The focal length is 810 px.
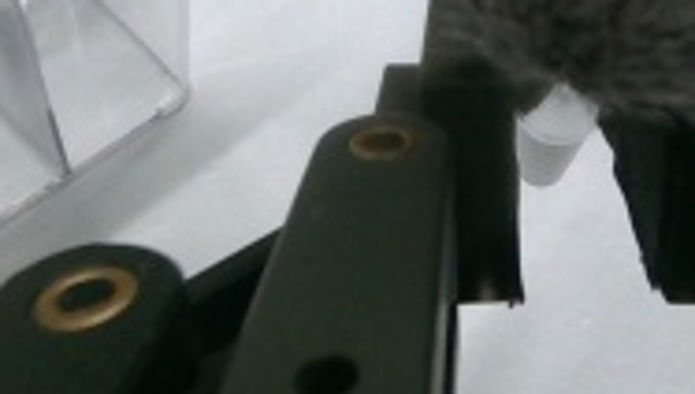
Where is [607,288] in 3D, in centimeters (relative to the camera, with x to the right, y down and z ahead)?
(8.0, 2.9, 24.4)

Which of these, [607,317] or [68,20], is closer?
[68,20]

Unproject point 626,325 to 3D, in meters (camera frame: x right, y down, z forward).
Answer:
(0.085, 0.040, 0.240)

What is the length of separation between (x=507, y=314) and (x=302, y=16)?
0.118 m

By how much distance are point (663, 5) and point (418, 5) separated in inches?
8.38

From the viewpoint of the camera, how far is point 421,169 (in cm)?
7.7

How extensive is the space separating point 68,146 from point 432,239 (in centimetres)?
17.7

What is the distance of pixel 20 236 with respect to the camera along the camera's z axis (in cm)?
23.2

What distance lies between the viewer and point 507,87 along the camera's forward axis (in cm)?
8.6

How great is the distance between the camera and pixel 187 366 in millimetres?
72

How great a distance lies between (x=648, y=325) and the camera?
0.789 ft

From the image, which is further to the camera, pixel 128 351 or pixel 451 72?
pixel 451 72

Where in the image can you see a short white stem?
(548,143)

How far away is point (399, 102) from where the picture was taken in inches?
3.72

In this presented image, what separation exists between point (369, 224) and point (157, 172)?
182 mm

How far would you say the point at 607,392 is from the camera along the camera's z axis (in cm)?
23.0

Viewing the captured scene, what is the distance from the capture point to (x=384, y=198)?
0.074 meters

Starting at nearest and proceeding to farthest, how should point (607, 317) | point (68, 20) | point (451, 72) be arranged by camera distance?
point (451, 72) < point (68, 20) < point (607, 317)
